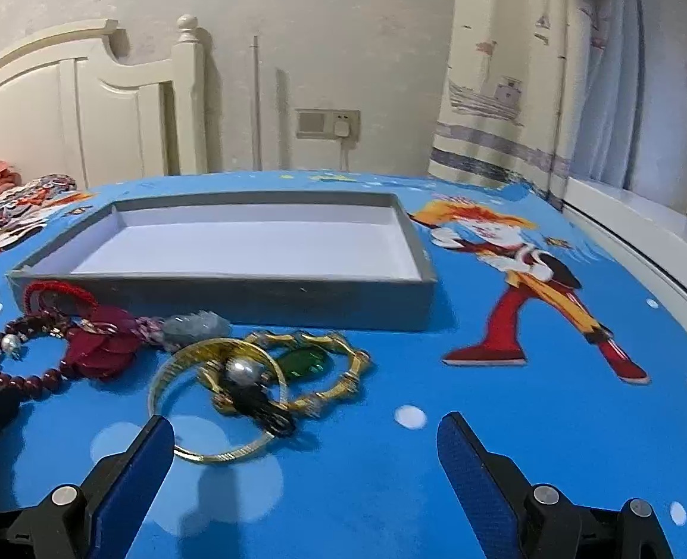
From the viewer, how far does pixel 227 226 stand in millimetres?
333

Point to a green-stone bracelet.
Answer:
(305, 365)

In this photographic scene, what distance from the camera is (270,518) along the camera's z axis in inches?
4.06

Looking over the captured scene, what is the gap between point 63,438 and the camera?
116 mm

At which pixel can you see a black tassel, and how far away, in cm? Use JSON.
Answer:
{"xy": [268, 412], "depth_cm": 12.9}

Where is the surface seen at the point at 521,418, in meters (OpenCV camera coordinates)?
(0.085, 0.062, 0.149)

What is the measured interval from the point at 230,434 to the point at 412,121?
100.5 centimetres

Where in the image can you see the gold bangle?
(209, 457)

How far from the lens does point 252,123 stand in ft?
3.199

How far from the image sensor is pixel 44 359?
0.525 feet

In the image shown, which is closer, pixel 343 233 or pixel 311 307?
pixel 311 307

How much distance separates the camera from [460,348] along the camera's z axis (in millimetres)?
193

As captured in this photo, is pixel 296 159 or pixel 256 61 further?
pixel 296 159

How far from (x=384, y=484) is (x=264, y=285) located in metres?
0.114

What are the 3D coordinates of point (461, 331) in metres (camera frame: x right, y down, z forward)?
(0.070, 0.029, 0.208)

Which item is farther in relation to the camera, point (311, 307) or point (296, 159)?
point (296, 159)

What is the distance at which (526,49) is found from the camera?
570mm

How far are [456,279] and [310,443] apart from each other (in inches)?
6.99

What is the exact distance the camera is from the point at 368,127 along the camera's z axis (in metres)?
0.975

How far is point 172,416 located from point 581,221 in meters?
0.512
